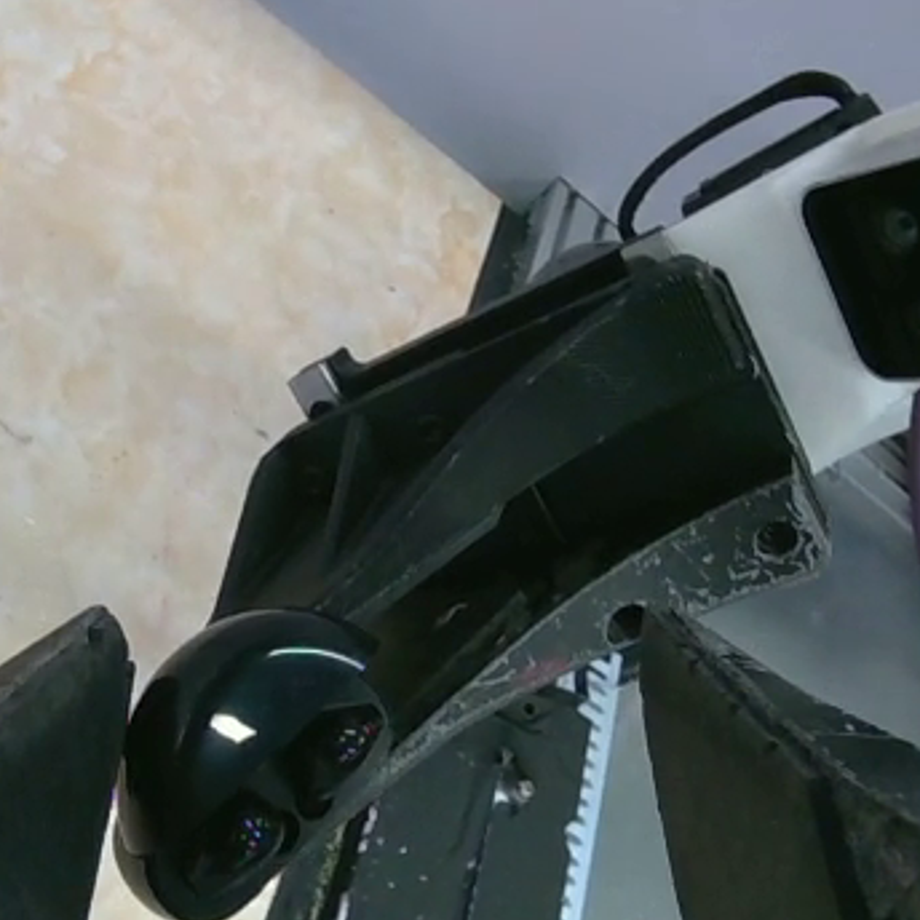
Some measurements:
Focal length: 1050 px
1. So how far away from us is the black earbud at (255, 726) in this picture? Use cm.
14.6 cm
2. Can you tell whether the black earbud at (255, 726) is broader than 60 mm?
no
